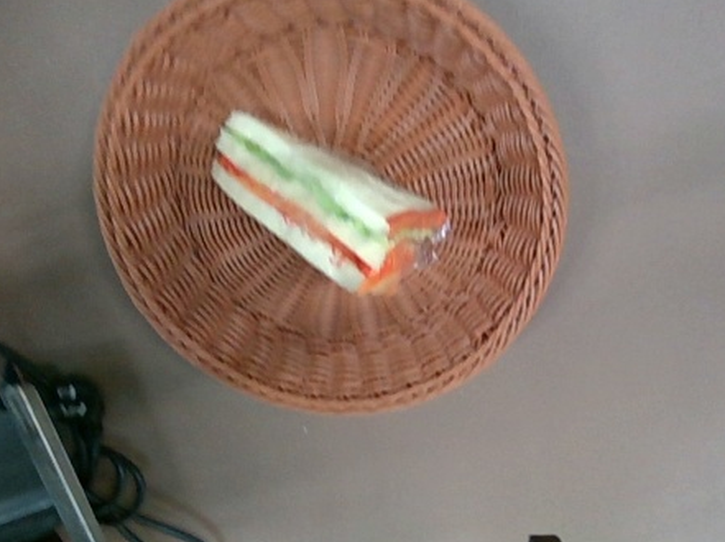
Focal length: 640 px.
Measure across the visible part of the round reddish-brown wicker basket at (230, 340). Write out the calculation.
Actual size ≈ 28.8 cm
Opposite edges: (94, 182), (566, 182)
Size in the image = 566 - 94 = 472 px
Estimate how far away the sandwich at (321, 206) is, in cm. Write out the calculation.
Actual size ≈ 6.7 cm
Opposite edges: (297, 254), (345, 160)
Size in the image = √((345 - 297)² + (254 - 160)²) = 106 px
Depth = focal length · actual size / size in the image = 640 · 6.7 / 106 = 40.5 cm
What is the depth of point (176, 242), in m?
0.431
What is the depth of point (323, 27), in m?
0.382
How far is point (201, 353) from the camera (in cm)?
43.4
